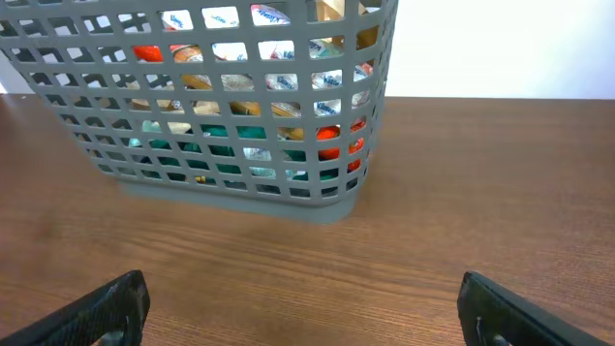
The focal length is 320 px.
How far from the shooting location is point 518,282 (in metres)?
0.267

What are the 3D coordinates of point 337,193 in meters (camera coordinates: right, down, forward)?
(0.029, 0.020, 0.307)

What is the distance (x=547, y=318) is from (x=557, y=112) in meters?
0.556

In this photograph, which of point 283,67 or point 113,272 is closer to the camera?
point 283,67

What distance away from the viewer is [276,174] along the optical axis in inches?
11.70

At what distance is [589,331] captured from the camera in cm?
23.1

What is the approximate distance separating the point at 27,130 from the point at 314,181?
0.677 m

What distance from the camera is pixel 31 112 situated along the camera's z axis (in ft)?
2.340

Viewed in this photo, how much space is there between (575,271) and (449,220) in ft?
0.351

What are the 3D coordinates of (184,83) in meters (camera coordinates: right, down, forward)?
(-0.108, -0.079, 0.274)

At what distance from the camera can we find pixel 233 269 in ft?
1.000

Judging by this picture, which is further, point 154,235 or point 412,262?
point 154,235

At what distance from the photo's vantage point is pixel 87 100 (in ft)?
1.011

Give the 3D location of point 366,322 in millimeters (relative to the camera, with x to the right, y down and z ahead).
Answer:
(47, 120, 252)

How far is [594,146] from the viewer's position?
1.343ft

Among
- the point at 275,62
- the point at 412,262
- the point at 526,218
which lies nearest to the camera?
the point at 275,62

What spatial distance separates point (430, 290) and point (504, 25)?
0.441m

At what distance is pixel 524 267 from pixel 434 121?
0.279m

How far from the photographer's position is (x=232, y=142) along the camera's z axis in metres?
0.280

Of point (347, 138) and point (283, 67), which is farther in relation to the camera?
point (347, 138)

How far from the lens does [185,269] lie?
0.309m

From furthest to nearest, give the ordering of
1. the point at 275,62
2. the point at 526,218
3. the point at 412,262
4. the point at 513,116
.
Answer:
1. the point at 513,116
2. the point at 526,218
3. the point at 412,262
4. the point at 275,62

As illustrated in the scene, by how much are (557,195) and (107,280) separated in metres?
0.481
